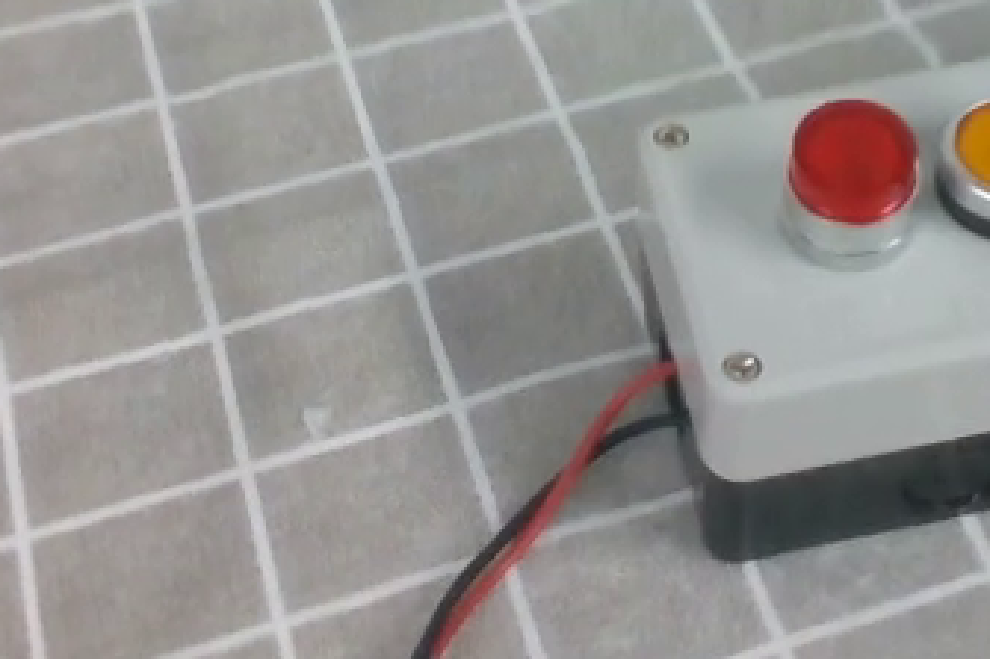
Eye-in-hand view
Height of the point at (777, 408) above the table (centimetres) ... 5.9
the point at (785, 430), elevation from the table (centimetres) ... 5.2
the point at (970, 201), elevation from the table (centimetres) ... 7.4
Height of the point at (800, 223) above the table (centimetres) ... 7.4
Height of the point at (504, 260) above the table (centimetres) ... 0.0
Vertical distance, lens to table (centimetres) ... 34.7
